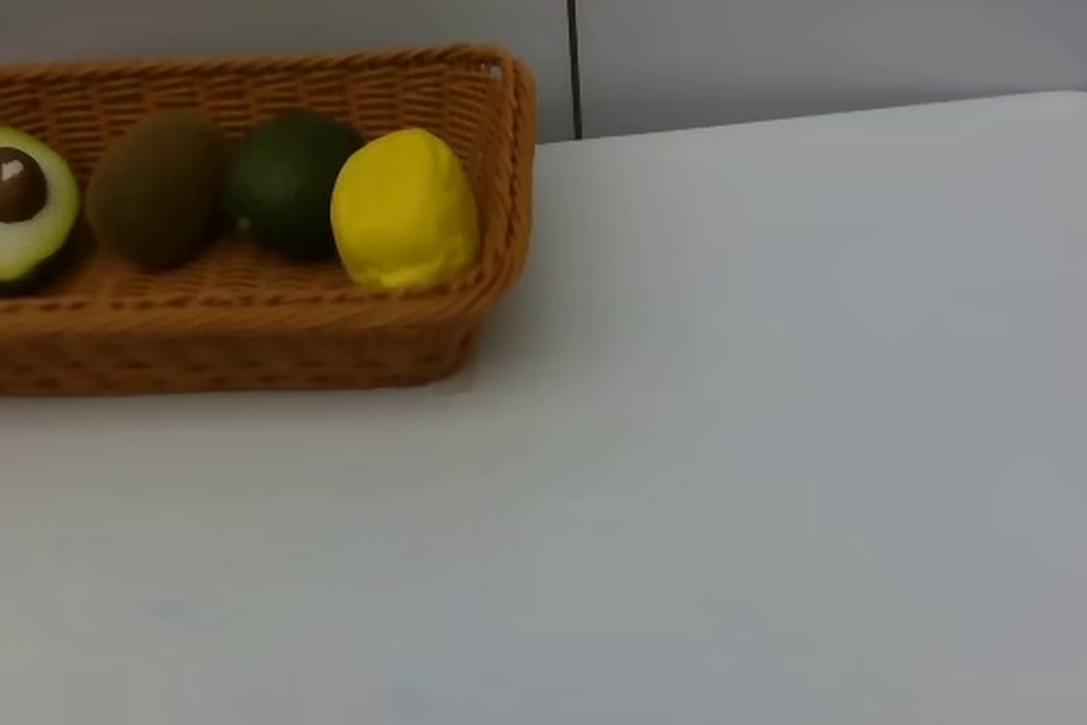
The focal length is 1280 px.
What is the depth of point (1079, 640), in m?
0.431
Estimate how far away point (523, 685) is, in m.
0.436
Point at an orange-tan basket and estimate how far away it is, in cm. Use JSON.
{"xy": [244, 318], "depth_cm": 47.4}
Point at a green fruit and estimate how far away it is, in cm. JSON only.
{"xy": [286, 167], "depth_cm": 54.3}
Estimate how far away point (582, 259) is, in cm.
59.2
